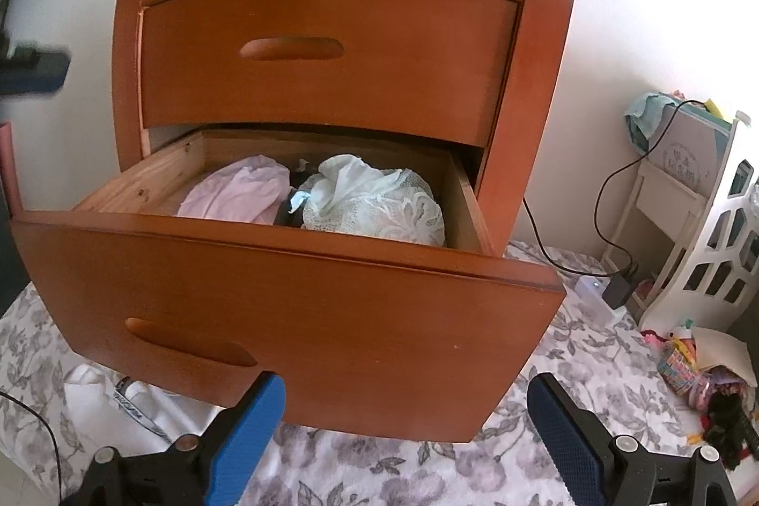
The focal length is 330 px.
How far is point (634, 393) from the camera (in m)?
0.416
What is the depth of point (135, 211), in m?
0.273
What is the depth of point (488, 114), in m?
0.267
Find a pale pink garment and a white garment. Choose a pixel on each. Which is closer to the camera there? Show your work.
Pale pink garment: pixel (250, 190), depth ≈ 28.6 cm
White garment: pixel (354, 197), depth ≈ 25.1 cm
Depths: 25.1 < 28.6
Answer: white garment
